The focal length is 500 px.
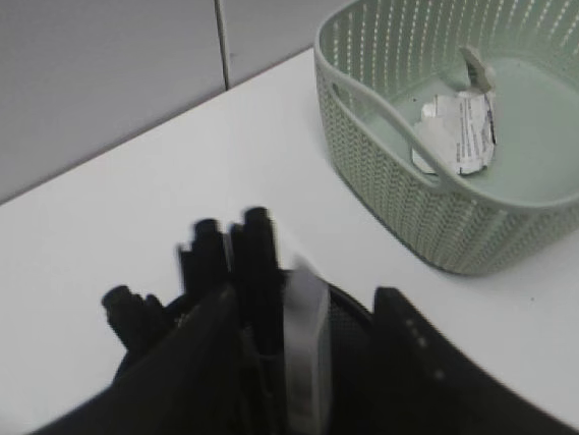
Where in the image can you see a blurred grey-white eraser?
(307, 356)

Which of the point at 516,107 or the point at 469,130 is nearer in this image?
the point at 469,130

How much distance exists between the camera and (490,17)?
1.089 feet

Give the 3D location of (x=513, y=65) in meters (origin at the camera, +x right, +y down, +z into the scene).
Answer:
(0.158, -0.107, 0.350)

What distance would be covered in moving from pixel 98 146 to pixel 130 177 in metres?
0.032

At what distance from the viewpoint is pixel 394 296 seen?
0.365 feet

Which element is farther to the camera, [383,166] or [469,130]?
[469,130]

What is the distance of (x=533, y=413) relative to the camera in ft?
0.235

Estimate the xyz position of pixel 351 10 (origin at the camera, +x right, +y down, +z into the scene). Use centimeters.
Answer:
(3.2, -10.7, 25.5)

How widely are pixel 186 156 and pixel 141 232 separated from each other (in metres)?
0.058

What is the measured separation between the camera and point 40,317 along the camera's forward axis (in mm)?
253

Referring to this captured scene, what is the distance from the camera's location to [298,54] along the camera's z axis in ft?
1.212

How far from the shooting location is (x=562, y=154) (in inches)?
12.07

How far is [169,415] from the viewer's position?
0.071m

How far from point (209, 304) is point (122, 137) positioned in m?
0.238

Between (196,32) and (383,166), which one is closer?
(383,166)

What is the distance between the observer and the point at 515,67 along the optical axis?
0.350m

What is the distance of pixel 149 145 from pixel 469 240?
200mm
